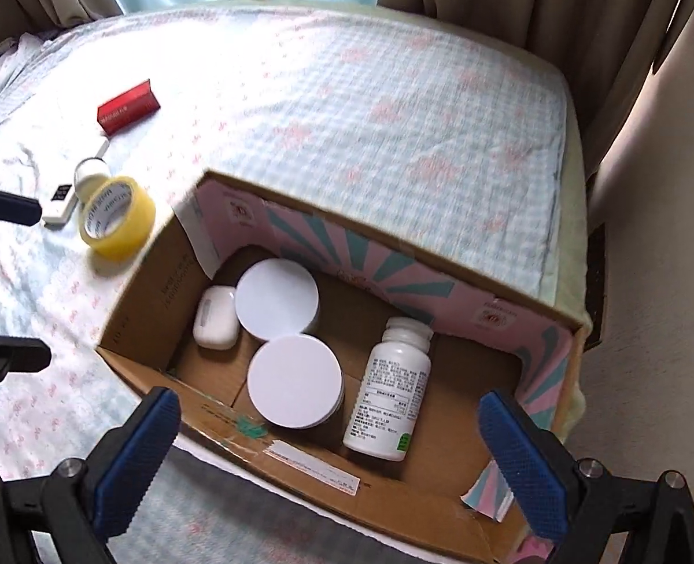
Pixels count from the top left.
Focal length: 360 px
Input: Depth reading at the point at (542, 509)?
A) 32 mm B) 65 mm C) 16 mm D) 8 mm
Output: B)
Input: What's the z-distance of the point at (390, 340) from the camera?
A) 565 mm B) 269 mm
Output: B)
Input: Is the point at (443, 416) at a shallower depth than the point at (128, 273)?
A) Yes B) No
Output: A)
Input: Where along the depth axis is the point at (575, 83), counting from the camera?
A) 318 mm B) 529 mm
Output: B)
